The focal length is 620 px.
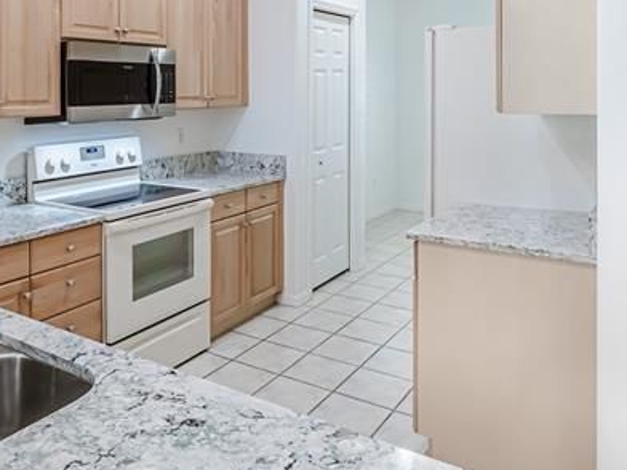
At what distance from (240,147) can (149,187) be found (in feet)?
3.10

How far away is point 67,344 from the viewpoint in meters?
1.30

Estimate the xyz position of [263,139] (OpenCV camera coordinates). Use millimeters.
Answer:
(-371, -685, 4185)

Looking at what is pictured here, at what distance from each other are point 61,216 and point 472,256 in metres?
1.78

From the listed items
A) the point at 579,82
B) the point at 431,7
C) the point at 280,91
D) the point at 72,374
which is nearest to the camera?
the point at 72,374

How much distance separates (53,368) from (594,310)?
171 cm

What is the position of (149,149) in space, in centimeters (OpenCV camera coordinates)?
(-107, -57, 382)

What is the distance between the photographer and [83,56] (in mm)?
2822

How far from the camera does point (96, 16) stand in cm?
289

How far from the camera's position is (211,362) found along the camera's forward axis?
3.45 meters

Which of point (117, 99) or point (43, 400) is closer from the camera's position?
point (43, 400)

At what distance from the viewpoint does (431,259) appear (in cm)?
249

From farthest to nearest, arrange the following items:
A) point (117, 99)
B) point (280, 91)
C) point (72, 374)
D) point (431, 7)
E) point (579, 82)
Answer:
point (431, 7) > point (280, 91) > point (117, 99) > point (579, 82) > point (72, 374)

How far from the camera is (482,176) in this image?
307 cm

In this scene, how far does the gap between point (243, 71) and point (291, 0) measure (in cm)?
58

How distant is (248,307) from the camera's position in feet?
13.1

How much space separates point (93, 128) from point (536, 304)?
2.46m

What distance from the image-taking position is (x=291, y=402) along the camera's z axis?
306cm

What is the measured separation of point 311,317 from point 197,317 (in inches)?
36.5

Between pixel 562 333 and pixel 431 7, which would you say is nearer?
pixel 562 333

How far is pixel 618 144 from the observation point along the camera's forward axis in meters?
1.94

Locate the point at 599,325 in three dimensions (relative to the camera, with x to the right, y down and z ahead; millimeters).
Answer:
(854, 241, 2106)

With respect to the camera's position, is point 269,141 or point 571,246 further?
point 269,141
